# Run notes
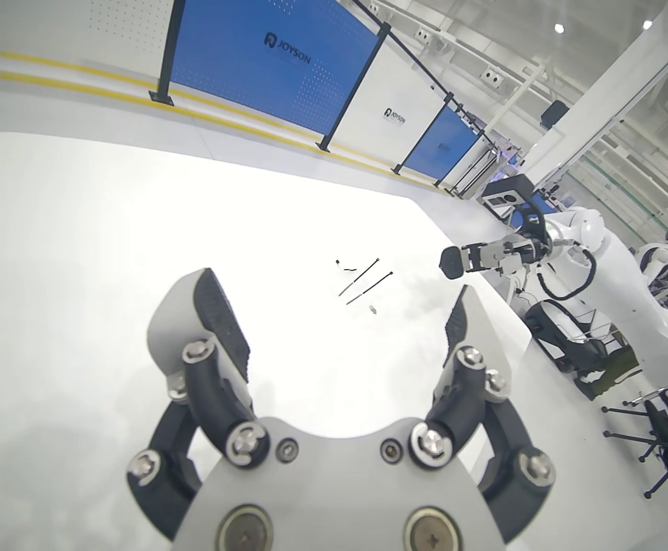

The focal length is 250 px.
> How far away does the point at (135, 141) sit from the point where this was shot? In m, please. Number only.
1.24
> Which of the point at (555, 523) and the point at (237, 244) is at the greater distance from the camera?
point at (555, 523)
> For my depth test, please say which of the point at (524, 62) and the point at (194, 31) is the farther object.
point at (524, 62)
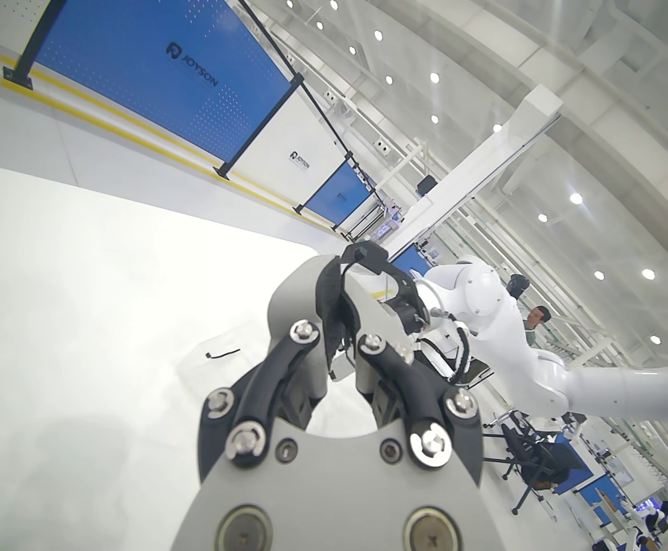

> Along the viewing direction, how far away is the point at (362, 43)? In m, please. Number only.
4.58
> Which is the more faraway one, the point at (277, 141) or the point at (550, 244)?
point at (550, 244)
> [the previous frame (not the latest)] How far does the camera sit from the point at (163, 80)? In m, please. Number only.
1.47
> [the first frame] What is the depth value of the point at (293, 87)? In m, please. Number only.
1.91
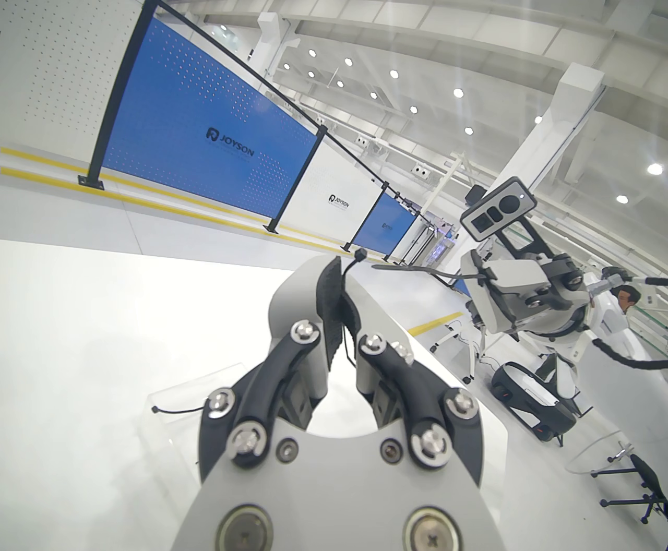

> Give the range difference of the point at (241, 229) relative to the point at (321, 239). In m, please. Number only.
-0.91
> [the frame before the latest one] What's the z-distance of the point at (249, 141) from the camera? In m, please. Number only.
2.23
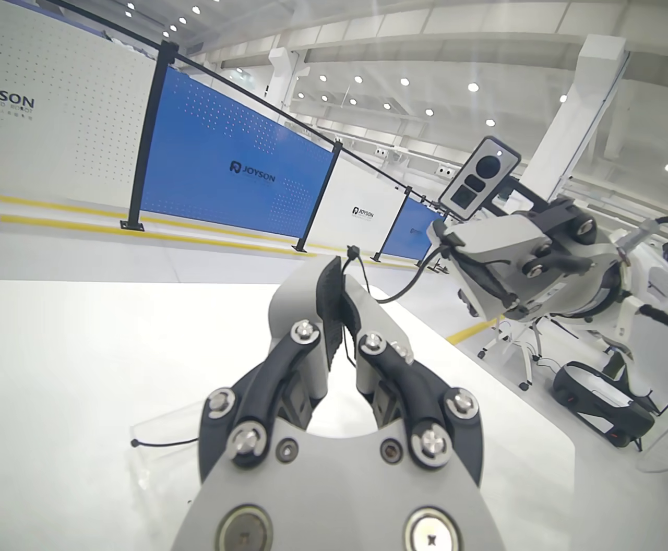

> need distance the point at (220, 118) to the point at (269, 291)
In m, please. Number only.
1.69
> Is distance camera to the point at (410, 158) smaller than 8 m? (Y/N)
Y.
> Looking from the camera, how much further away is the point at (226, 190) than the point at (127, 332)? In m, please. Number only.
1.62
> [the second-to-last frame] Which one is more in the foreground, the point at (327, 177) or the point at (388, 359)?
point at (388, 359)
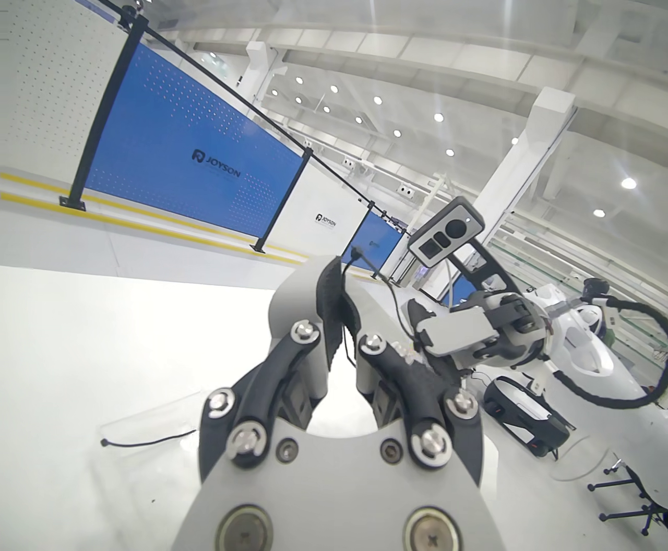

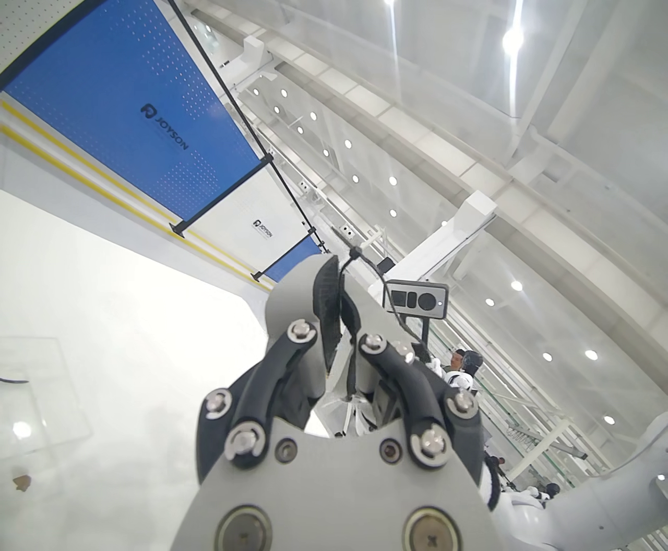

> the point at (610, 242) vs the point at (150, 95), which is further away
point at (610, 242)
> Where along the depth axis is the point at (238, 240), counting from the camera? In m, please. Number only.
2.81
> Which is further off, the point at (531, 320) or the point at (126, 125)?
point at (531, 320)
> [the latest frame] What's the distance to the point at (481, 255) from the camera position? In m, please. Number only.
4.77
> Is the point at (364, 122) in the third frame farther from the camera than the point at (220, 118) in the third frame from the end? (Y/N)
Y.
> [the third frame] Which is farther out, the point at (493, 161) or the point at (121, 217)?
point at (493, 161)
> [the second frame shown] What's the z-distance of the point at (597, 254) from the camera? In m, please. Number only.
4.11
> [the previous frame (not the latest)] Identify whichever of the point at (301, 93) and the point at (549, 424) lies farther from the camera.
point at (301, 93)
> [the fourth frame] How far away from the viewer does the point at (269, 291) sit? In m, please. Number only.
0.50
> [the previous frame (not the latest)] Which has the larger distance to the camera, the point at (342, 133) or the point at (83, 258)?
point at (342, 133)
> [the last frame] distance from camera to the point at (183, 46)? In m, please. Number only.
1.36
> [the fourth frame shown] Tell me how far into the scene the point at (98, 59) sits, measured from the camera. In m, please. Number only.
1.12
